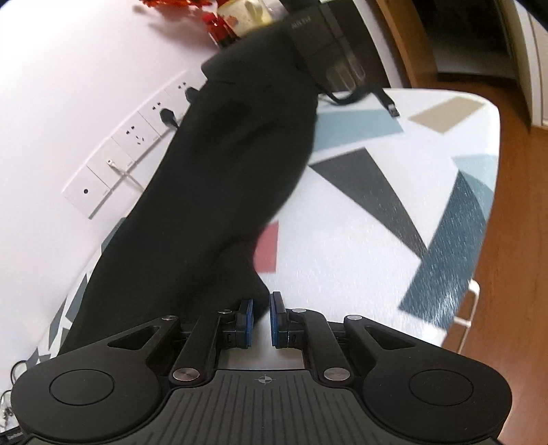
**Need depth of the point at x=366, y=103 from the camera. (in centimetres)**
26 centimeters

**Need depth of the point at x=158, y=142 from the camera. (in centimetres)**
47 centimeters

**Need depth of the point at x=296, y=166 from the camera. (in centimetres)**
23 centimeters

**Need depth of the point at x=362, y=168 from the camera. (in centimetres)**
20 centimeters

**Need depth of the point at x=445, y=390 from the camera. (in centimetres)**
4 centimeters

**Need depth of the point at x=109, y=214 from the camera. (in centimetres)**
46 centimeters

